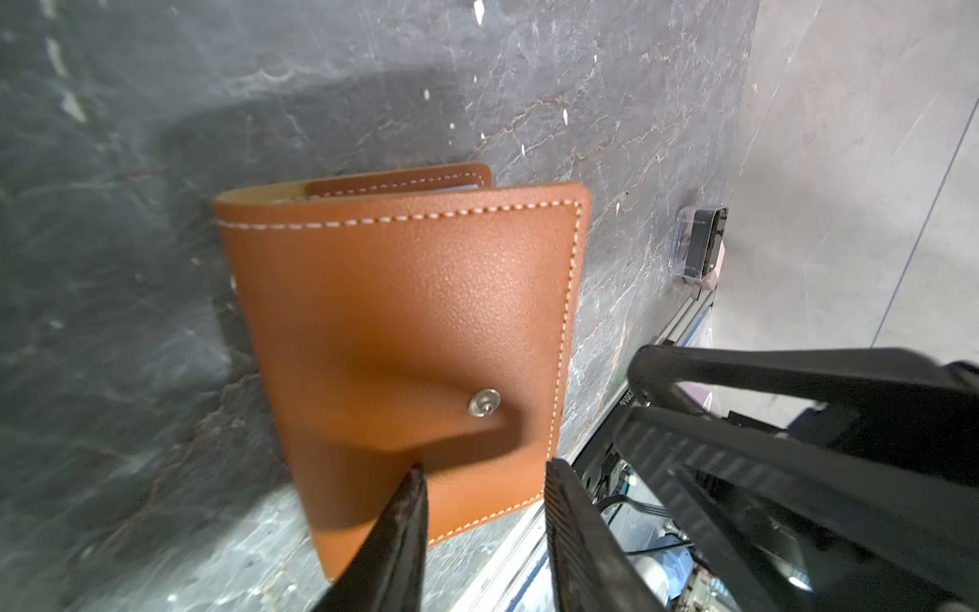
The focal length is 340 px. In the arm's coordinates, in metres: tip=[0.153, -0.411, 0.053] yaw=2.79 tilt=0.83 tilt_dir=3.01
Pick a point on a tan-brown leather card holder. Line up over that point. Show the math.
Tan-brown leather card holder: at (406, 277)
Going straight down, the gripper lands at: (468, 474)
Offset right in the image: about -0.016 m
Offset up in the image: about 0.058 m
Image right, in the arm's axes = (cos(yaw), sin(yaw)) = (cos(2.79), sin(2.79)) = (-0.939, 0.344)
Image up, in the arm's axes = (-sin(yaw), cos(yaw)) = (-0.344, -0.939)
Move = offset right * image right + offset up * image up = -0.016 * (-0.939, 0.344) + 0.058 * (-0.344, -0.939) = (-0.005, -0.060) m
Target = tip + move = (0.153, -0.411) + (-0.005, -0.060) = (0.148, -0.471) m
Distance to move = sqrt((-0.005)^2 + (-0.060)^2) = 0.060 m
Already lined up (within 0.02 m)? 0.060 >= 0.02, so no
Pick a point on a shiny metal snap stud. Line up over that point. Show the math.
Shiny metal snap stud: at (484, 402)
Going straight down, the gripper lands at: (468, 474)
Offset right in the image: about 0.003 m
Offset up in the image: about 0.022 m
Image right, in the arm's axes = (cos(yaw), sin(yaw)) = (cos(2.79), sin(2.79)) = (-0.939, 0.344)
Image up, in the arm's axes = (-sin(yaw), cos(yaw)) = (-0.344, -0.939)
Move = offset right * image right + offset up * image up = 0.003 * (-0.939, 0.344) + 0.022 * (-0.344, -0.939) = (-0.010, -0.020) m
Target = tip + move = (0.153, -0.411) + (-0.010, -0.020) = (0.143, -0.431) m
Distance to move = sqrt((-0.010)^2 + (-0.020)^2) = 0.022 m
Already lined up (within 0.02 m)? 0.022 >= 0.02, so no
